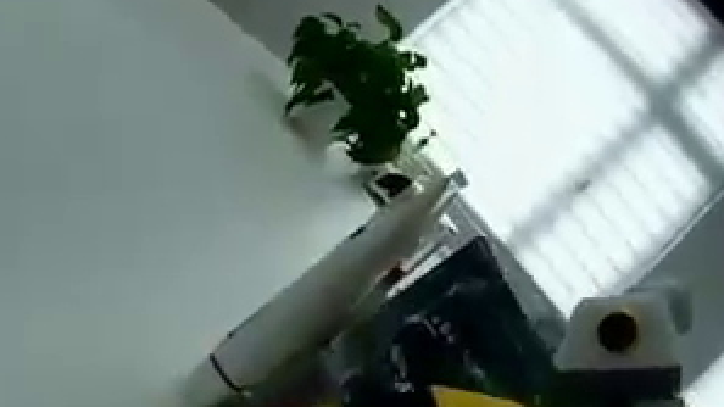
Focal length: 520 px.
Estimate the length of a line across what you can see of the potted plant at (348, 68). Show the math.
Physical span ≈ 34.7 cm
Opposite edges: (295, 32), (417, 117)
Span in the image = √((417 − 295)² + (117 − 32)²) = 149 px
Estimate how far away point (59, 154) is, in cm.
29.1
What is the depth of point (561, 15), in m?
2.70
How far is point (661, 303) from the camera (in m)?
0.26
